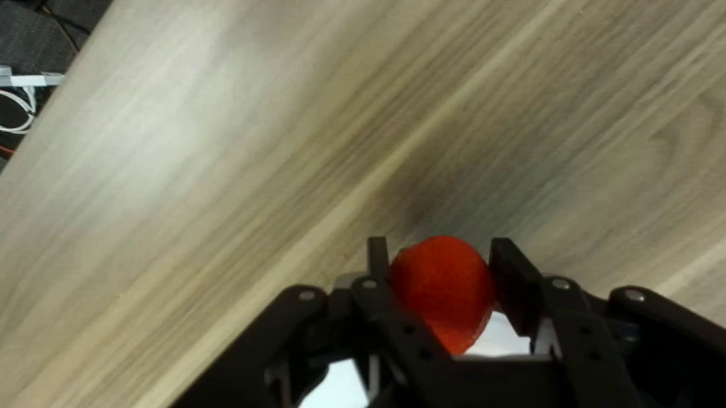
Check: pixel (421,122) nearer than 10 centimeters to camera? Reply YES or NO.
NO.
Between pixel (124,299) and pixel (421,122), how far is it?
About 17.3 centimeters.
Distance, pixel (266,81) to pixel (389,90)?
About 5.2 centimeters.
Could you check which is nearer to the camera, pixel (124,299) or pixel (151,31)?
Pixel (151,31).
